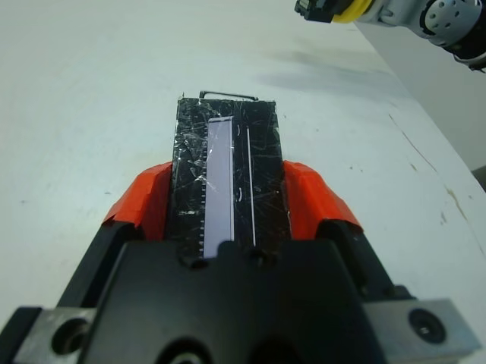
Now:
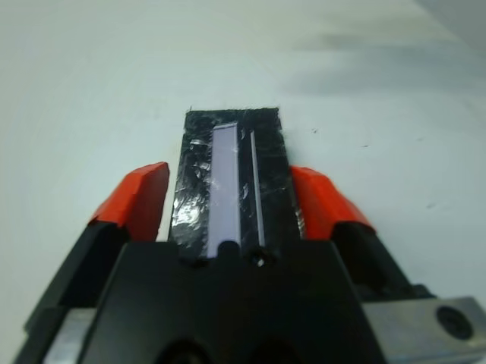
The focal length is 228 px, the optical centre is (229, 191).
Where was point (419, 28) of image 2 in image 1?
[362, 63]
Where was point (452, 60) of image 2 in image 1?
[378, 85]
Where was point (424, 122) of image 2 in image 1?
[345, 116]
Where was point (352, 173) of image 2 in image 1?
[293, 134]
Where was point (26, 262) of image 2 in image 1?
[80, 149]
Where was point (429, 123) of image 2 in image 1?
[347, 117]
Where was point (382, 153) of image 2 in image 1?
[313, 127]
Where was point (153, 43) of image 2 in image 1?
[171, 40]
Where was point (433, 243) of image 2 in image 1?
[330, 172]
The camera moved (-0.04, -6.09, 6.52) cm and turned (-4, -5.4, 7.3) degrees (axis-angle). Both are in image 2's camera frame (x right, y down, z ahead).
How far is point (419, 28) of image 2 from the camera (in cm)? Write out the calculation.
In image 1: (362, 63)
Lens distortion: too large to triangulate
Estimated depth ≈ 21.2 cm
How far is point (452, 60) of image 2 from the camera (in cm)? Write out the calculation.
In image 1: (378, 85)
Lens distortion: too large to triangulate
Estimated depth ≈ 18.2 cm
